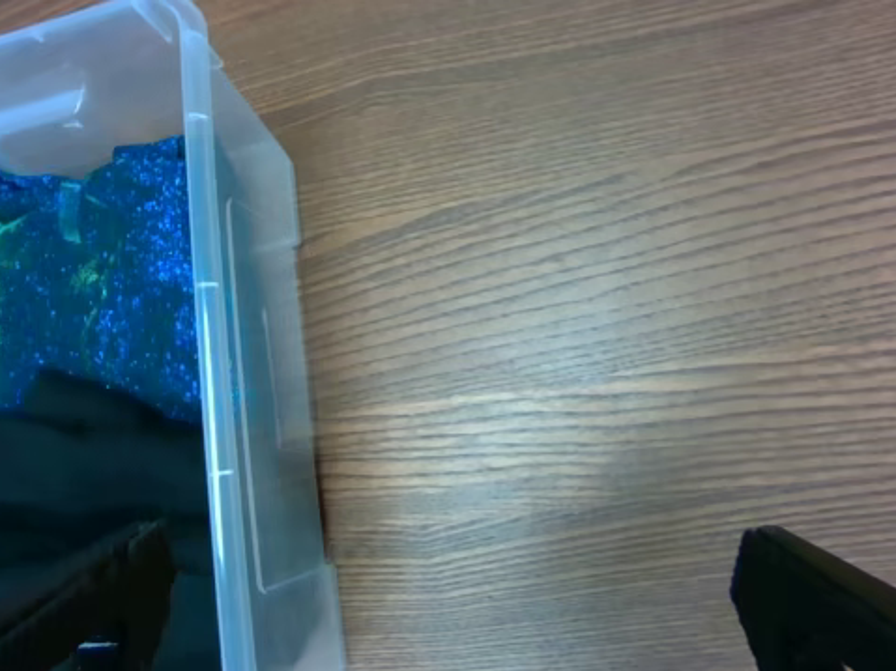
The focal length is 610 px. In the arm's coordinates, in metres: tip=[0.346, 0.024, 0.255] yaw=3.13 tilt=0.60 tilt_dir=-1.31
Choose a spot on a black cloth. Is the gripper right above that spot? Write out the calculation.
Black cloth: at (86, 466)
Going straight down, the gripper lands at: (537, 459)
Offset right in the picture ≈ -0.250 m
Offset up in the picture ≈ -0.007 m
Picture right, in the arm's axes = (cos(yaw), sin(yaw)) = (cos(3.13), sin(3.13)) = (-1.000, 0.012)
Picture up, in the arm's axes = (-sin(yaw), cos(yaw)) = (-0.012, -1.000)
Move = offset right · picture right + offset up · picture up = -0.250 · (-1.000, 0.012) + (-0.007) · (-0.012, -1.000) = (0.250, 0.004) m
New position = tip + move = (0.346, 0.024) + (0.250, 0.004) = (0.596, 0.028) m
Length of the move = √(0.250² + 0.004²) = 0.250 m
Lined up (within 0.02 m)? 0.250 ≥ 0.02, so no
